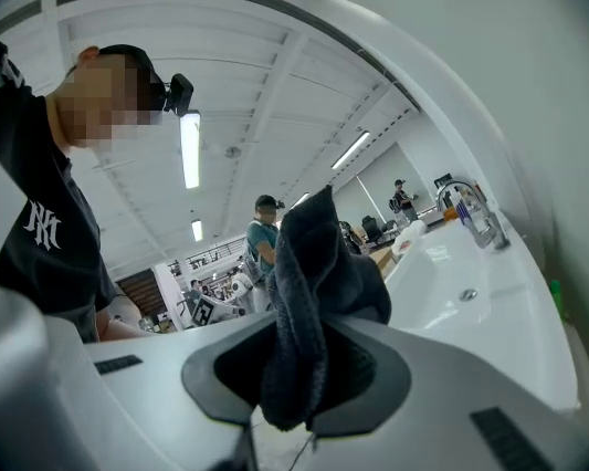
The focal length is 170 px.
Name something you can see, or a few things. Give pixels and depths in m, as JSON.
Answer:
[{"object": "cloth", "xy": [312, 302], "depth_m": 0.080}]

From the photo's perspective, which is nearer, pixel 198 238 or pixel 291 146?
pixel 291 146

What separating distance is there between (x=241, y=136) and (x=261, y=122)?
47.4 cm

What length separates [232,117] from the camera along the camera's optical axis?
1.784m

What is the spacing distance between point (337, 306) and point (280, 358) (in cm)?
4.5

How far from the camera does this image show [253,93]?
1583 mm

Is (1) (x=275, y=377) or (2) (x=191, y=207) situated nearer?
(1) (x=275, y=377)

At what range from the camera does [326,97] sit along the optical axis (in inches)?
82.26

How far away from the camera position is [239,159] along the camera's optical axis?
8.447 ft

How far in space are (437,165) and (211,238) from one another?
244.66 inches

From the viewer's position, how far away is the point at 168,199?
8.289ft

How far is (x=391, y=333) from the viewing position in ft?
0.246

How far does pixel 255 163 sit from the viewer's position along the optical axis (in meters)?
2.905

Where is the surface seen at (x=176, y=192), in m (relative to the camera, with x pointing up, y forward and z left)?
(0.728, 2.502, 2.057)

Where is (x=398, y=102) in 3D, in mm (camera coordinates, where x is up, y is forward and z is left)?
(2903, 2677, -2270)

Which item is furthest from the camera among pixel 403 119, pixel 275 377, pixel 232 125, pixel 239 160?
pixel 403 119

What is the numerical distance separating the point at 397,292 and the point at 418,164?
4.453 metres

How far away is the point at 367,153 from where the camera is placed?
4.325 m
